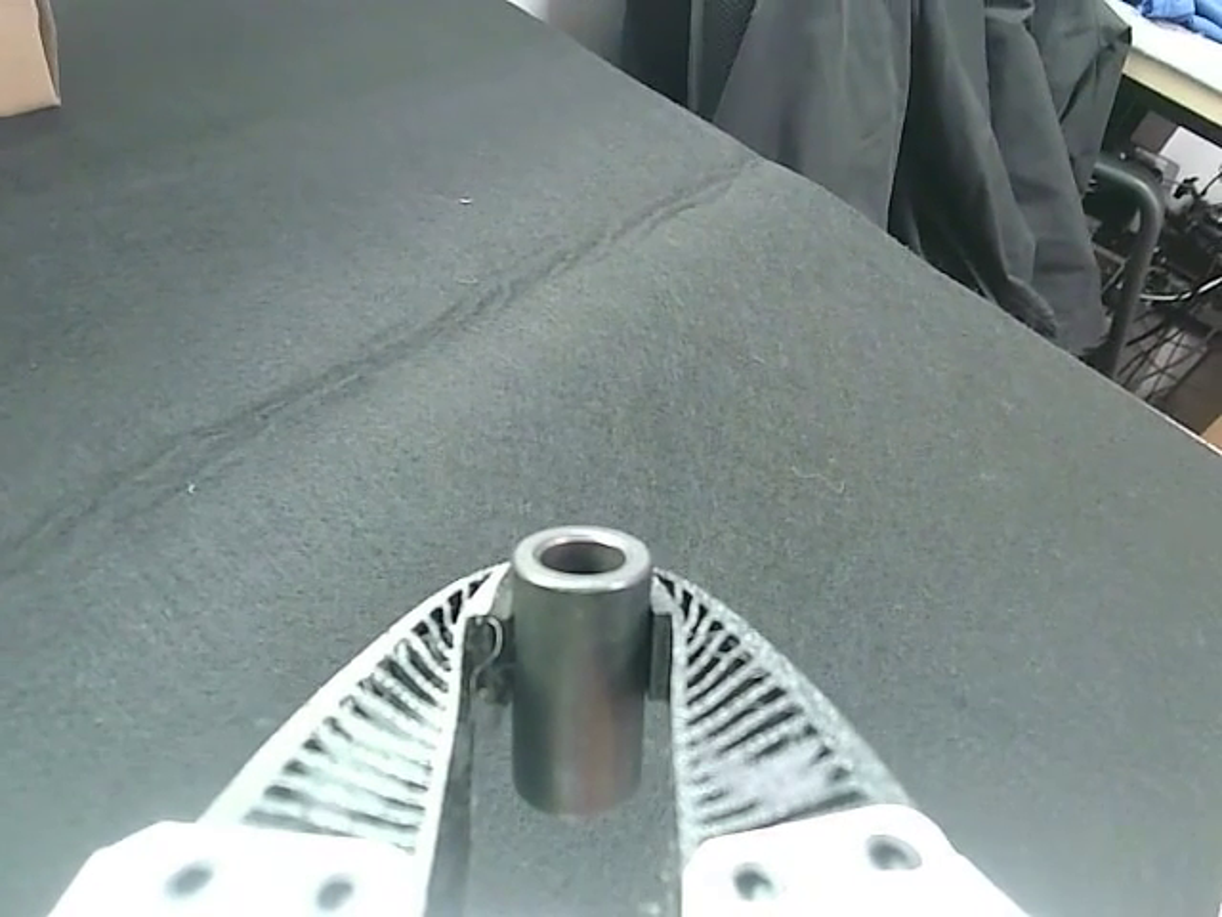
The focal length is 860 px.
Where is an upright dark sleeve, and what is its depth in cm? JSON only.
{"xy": [577, 669], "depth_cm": 12.0}
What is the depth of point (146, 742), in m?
0.20
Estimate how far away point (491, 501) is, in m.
0.27
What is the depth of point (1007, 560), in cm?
30.1
